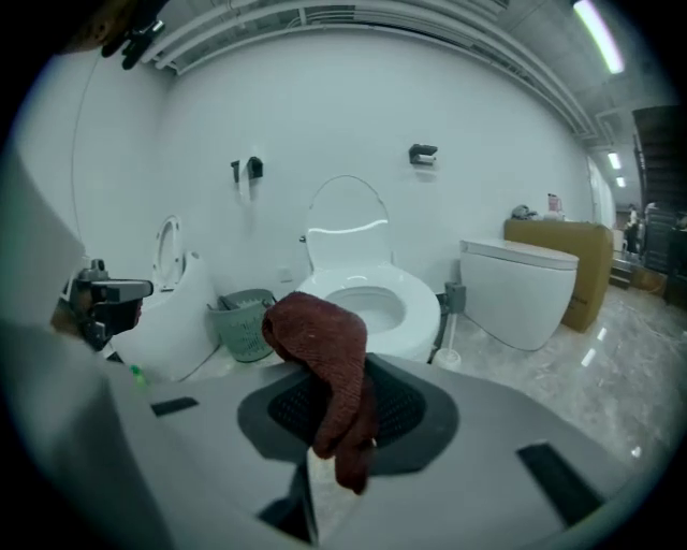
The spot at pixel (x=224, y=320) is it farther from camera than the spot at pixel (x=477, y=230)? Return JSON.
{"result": false}
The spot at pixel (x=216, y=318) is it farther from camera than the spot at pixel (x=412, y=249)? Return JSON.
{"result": false}
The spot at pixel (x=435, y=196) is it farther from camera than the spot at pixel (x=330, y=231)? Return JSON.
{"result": true}
